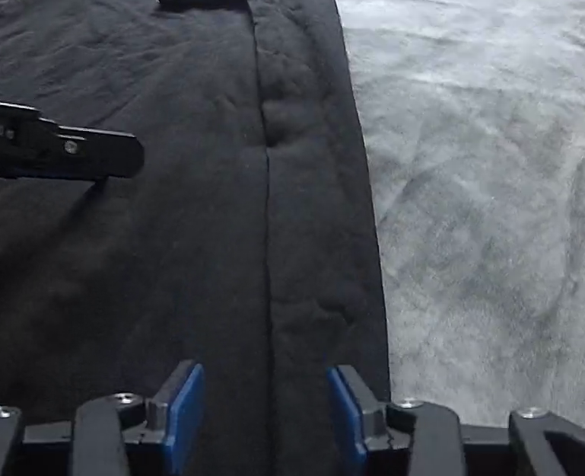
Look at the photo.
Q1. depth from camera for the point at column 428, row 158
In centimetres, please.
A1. 25.8

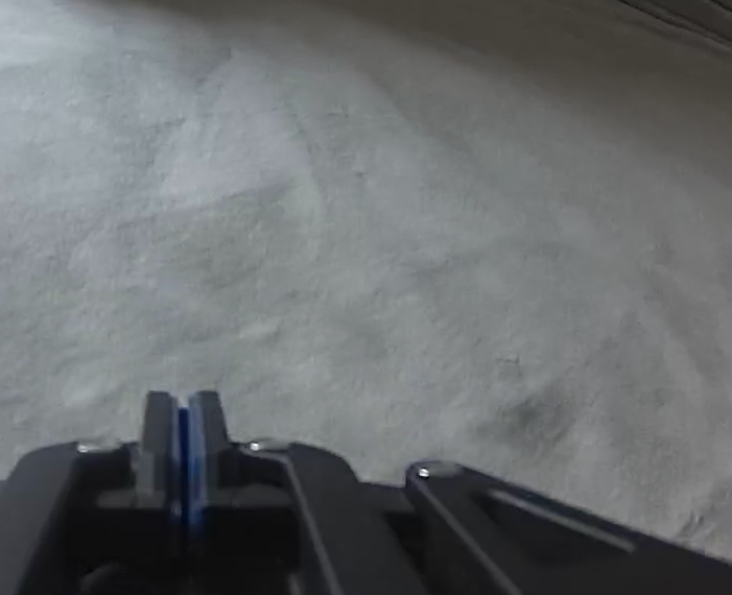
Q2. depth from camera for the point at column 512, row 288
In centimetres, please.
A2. 25.9

